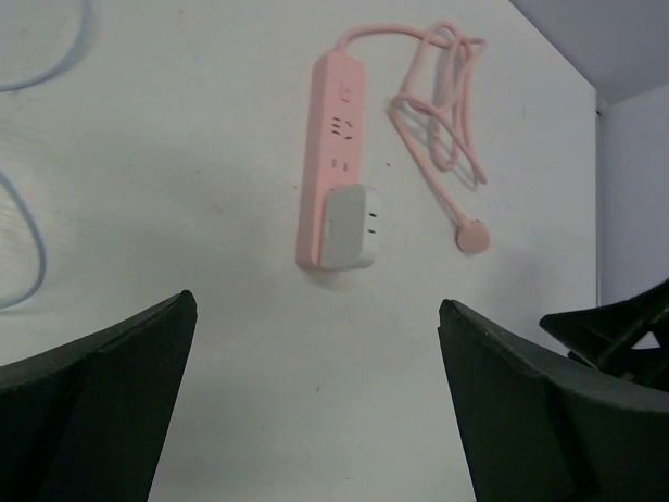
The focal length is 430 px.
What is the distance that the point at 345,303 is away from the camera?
15.83 inches

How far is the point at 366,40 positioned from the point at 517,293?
14.76 inches

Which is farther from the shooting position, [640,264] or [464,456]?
[640,264]

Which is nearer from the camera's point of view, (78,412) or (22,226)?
(78,412)

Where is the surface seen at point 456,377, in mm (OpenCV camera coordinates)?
(37, 38, 127)

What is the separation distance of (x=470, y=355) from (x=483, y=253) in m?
0.450

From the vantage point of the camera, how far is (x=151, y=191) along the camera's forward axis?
1.012ft

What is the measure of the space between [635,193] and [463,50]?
19.28 inches

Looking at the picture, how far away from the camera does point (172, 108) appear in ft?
1.061

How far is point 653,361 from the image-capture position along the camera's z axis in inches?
13.14

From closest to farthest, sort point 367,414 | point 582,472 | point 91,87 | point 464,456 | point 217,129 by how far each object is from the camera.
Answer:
1. point 582,472
2. point 91,87
3. point 217,129
4. point 367,414
5. point 464,456

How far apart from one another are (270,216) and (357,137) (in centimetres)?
11.2

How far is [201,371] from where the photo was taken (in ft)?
1.037

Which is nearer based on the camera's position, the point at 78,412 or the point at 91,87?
the point at 78,412

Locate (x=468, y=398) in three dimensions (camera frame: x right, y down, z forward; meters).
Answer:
(0.037, 0.040, 0.115)

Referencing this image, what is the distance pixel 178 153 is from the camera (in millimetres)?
323

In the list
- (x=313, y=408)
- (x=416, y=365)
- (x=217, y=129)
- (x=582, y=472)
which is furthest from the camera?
(x=416, y=365)

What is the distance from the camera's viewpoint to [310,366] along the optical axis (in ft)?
1.219

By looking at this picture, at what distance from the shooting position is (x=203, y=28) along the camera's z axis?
0.345 meters

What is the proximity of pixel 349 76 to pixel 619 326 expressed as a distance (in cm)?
32.2

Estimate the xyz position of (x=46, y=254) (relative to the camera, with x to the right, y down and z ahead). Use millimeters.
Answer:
(-183, 2, 266)

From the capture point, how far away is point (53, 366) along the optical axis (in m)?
0.083

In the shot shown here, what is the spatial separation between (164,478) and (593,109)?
2.919 ft
